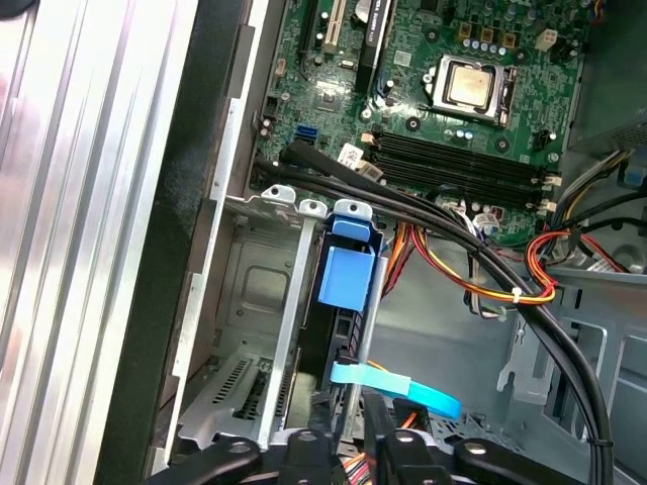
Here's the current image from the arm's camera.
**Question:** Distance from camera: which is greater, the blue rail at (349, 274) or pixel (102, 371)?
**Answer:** pixel (102, 371)

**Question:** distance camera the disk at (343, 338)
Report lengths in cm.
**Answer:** 18.5 cm

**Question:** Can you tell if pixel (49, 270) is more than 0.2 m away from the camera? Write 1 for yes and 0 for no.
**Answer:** 1

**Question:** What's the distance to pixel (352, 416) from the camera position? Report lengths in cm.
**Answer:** 19.0 cm

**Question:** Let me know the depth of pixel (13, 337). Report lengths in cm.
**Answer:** 33.3 cm

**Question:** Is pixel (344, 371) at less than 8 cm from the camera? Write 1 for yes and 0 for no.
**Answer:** 0

